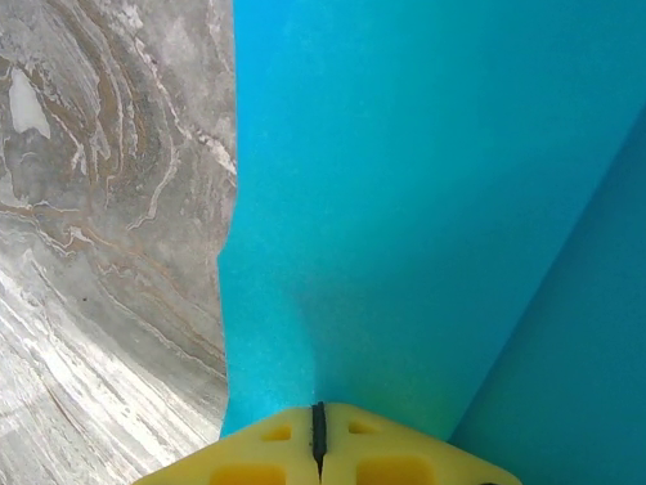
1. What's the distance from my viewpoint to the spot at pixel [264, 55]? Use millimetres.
78 millimetres
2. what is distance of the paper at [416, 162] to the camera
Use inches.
2.7 inches
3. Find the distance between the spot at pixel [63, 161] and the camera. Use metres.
0.129 metres
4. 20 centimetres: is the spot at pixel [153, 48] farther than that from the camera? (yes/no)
no
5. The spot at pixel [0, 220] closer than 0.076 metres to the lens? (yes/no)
no
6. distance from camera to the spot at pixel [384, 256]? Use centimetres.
7.6 centimetres
